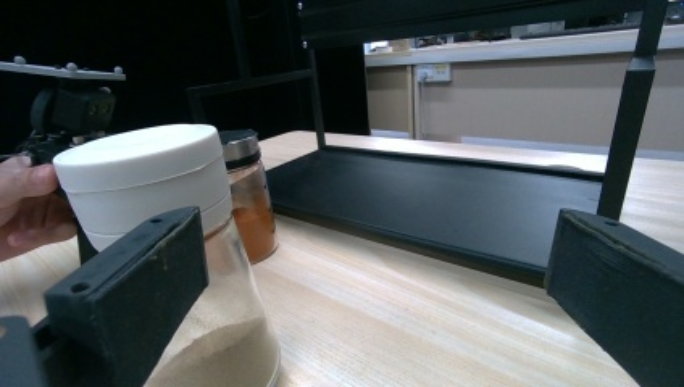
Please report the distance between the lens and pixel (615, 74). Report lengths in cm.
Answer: 129.3 cm
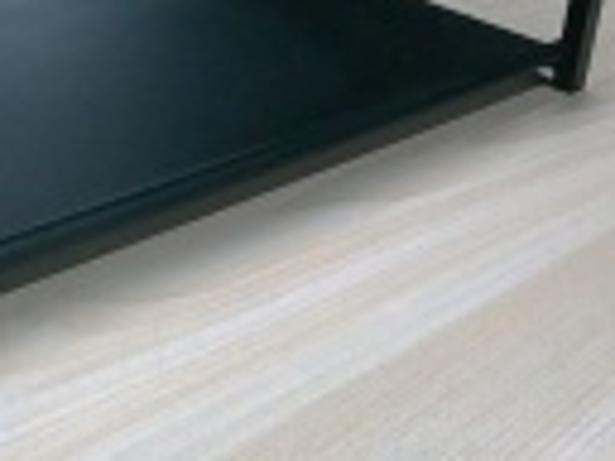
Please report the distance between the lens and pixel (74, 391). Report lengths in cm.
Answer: 22.3 cm
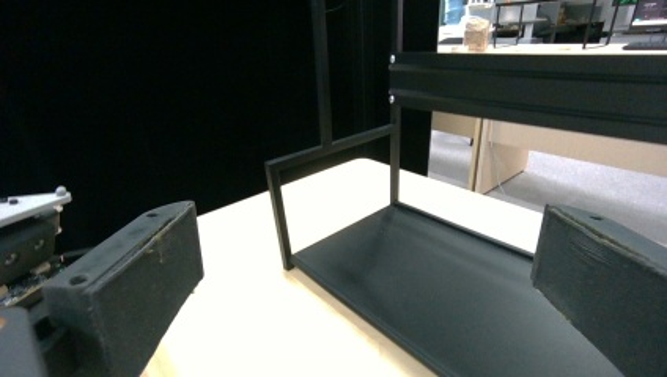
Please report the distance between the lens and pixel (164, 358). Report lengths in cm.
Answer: 30.2 cm
